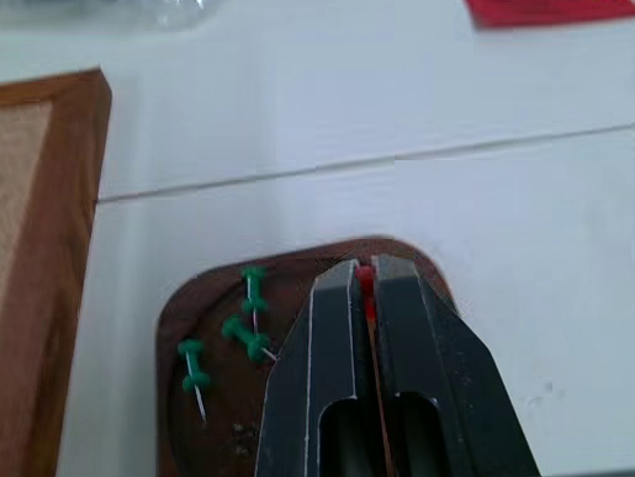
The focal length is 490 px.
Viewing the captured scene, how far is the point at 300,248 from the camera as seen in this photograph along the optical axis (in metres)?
0.178

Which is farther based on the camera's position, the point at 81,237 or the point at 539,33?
the point at 539,33

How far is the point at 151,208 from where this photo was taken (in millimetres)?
187

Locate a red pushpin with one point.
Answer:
[364,279]

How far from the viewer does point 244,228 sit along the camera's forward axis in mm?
184

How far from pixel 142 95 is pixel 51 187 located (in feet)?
0.219

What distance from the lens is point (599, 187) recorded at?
199 mm

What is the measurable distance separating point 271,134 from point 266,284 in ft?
0.253

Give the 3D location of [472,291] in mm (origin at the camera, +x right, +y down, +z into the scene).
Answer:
(54, 18, 168)

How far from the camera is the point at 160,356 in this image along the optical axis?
156mm

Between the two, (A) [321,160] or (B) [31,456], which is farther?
(A) [321,160]

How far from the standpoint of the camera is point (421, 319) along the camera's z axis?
0.071m

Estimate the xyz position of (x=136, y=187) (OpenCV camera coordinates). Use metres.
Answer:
(-0.072, -0.020, 0.192)

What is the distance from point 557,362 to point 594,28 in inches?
8.06

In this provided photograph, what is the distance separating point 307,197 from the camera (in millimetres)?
193

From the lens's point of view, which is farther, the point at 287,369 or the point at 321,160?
the point at 321,160

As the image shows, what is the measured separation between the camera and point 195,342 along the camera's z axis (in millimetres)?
157

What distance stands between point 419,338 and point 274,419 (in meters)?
0.023
